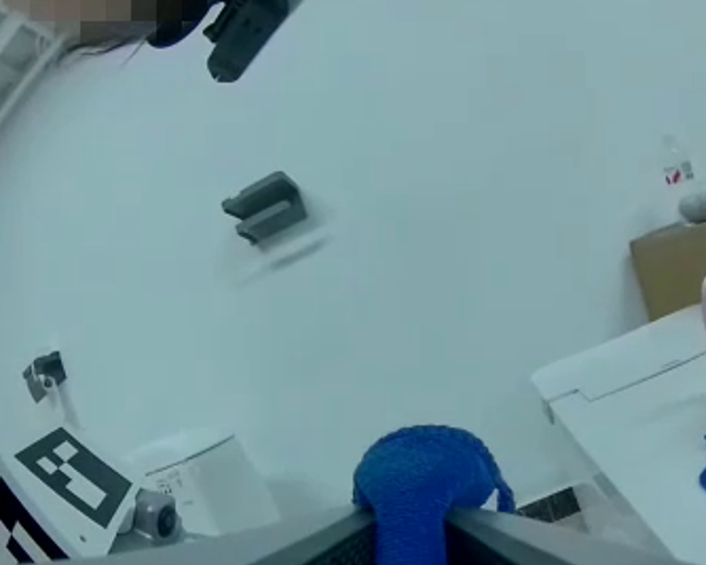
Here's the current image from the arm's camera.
Q1. Does the surface at (307, 341) appear closer to the camera than the cloth at (417, 519) in this picture? (Y/N)
A1. N

Q2. How far is the surface at (290, 305) from where the picture was taken? I need it in meters.
A2. Around 0.829 m

Q3. what depth is the surface at (461, 326) at
I need it in meters.
A3. Around 0.720 m

Q4. The surface at (461, 326) is how far from the cloth at (417, 519)? I need it in meters.
A4. Around 0.683 m

